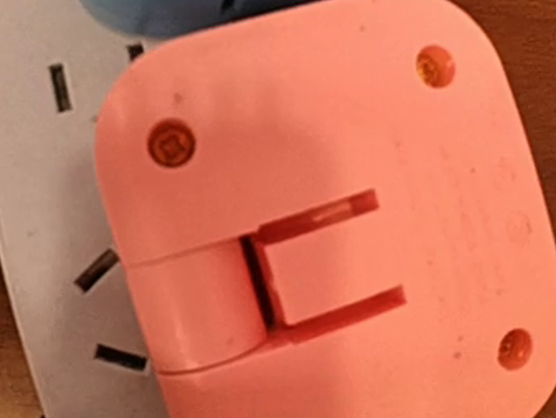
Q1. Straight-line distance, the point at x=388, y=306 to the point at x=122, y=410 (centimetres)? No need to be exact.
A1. 4 centimetres

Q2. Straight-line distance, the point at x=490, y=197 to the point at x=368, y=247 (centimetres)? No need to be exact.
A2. 2 centimetres

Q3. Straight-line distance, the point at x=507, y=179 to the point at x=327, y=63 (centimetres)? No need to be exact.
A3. 3 centimetres

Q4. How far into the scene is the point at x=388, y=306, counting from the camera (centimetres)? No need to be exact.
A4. 7 centimetres

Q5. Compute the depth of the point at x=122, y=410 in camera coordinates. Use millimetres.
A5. 79 millimetres

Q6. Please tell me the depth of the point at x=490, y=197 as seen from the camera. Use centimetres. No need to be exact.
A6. 7 centimetres

